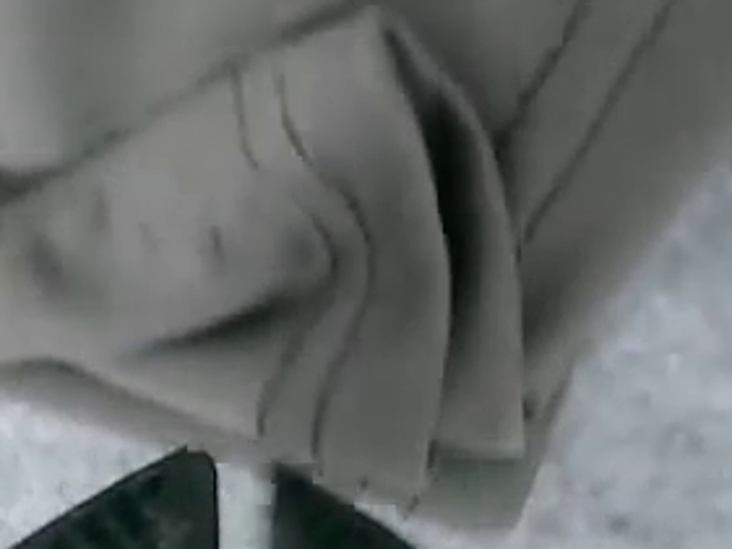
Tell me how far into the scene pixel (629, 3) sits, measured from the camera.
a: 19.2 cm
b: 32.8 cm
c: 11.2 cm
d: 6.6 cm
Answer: c: 11.2 cm
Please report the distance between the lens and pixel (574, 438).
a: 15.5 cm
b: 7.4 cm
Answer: a: 15.5 cm
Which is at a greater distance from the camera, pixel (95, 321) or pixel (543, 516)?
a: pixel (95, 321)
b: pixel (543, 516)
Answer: b: pixel (543, 516)
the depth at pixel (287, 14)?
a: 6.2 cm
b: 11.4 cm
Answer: b: 11.4 cm
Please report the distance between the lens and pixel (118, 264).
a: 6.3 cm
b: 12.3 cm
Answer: b: 12.3 cm
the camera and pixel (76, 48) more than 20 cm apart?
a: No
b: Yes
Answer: a: No
